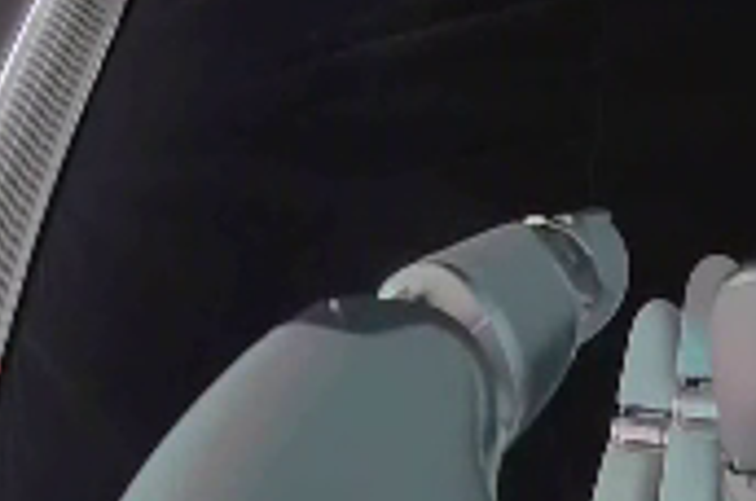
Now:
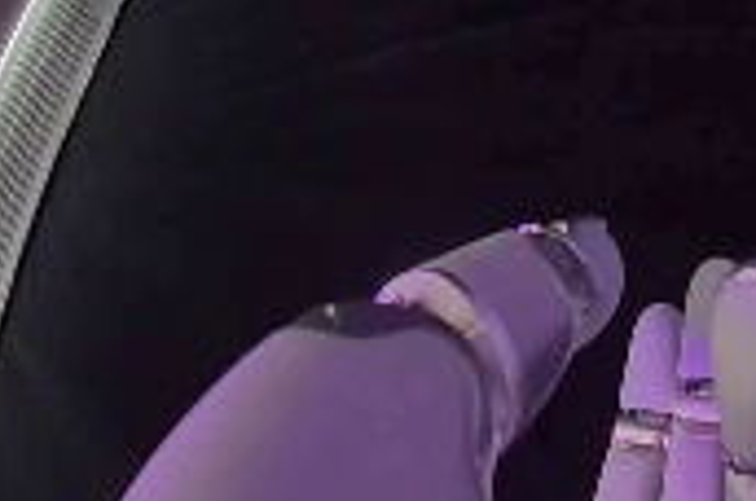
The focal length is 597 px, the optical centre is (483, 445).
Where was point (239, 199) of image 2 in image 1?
[250, 189]
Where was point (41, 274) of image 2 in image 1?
[53, 270]
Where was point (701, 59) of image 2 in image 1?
[709, 36]
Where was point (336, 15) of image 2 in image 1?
[343, 2]
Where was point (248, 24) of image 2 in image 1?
[255, 14]
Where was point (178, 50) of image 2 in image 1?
[184, 43]
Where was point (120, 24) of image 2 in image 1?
[126, 19]
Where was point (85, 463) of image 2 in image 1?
[101, 456]
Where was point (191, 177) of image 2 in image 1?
[201, 169]
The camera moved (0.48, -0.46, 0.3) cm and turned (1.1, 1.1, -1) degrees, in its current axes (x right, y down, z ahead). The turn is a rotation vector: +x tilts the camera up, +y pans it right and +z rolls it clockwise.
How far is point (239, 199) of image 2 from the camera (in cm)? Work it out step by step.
In image 1: (250, 189)
Lens distortion: too large to triangulate
Depth by eye ≈ 84.3 cm
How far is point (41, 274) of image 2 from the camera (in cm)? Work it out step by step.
In image 1: (53, 270)
Lens distortion: too large to triangulate
Depth by eye ≈ 104.3 cm
